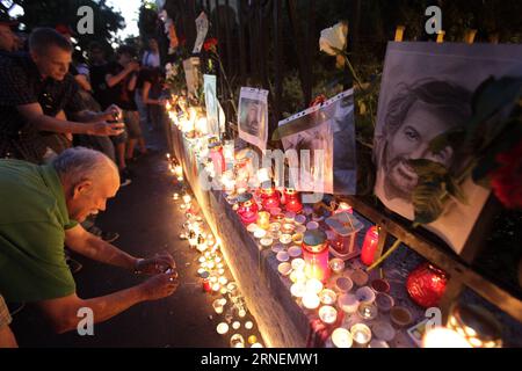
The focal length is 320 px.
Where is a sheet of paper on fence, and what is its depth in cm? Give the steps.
Location: (325, 144)
Edges: (324, 102), (324, 191)
Apparent span = 191 - 102 = 89 px
True span ≈ 25.8 cm
Distance = focal length * true span / apparent span = 320 * 25.8 / 89 = 92.8 cm
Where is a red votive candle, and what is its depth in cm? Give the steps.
Location: (370, 246)
Edges: (365, 264), (374, 226)
Apparent span = sqrt((374 - 365)^2 + (264 - 226)^2) = 39 px
True span ≈ 11.4 cm
Distance = focal length * true span / apparent span = 320 * 11.4 / 39 = 93.5 cm
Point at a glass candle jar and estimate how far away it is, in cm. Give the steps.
Location: (316, 255)
Edges: (313, 231), (319, 279)
Apparent span = sqrt((319 - 313)^2 + (279 - 231)^2) = 48 px
True span ≈ 13.4 cm
Distance = focal length * true span / apparent span = 320 * 13.4 / 48 = 89.3 cm
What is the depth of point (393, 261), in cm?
96.8
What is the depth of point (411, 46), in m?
0.685
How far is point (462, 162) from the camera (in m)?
0.584
